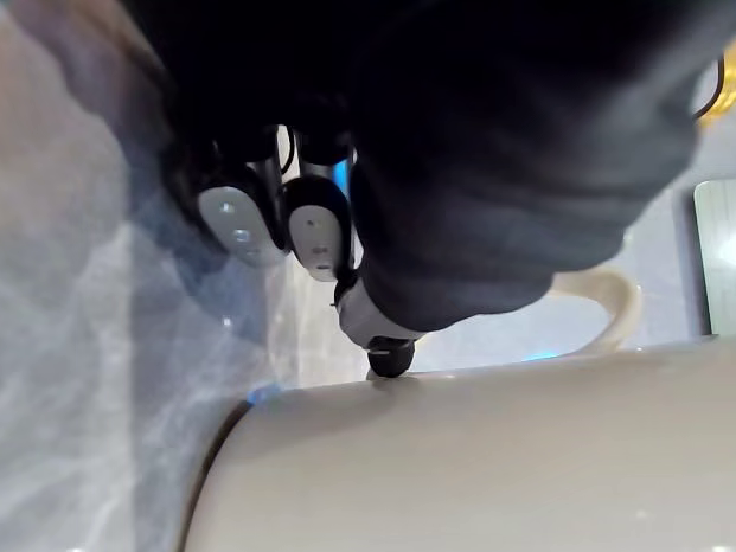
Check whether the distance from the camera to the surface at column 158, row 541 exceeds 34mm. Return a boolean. true
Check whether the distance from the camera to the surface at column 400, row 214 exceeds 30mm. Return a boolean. true
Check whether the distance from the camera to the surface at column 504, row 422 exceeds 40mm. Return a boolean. true
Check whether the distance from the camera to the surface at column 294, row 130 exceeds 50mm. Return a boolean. true
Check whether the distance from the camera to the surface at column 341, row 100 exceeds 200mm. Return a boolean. false
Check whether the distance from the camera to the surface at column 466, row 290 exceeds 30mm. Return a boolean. true
